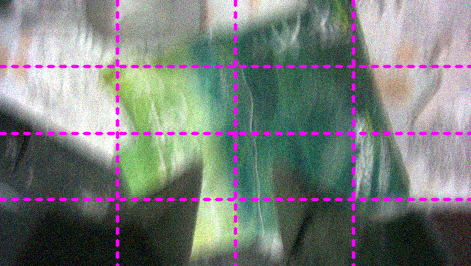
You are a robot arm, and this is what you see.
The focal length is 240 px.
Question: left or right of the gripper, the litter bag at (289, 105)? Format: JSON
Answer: {"value": "right"}

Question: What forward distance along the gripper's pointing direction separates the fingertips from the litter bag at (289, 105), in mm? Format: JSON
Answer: {"value_mm": 70}

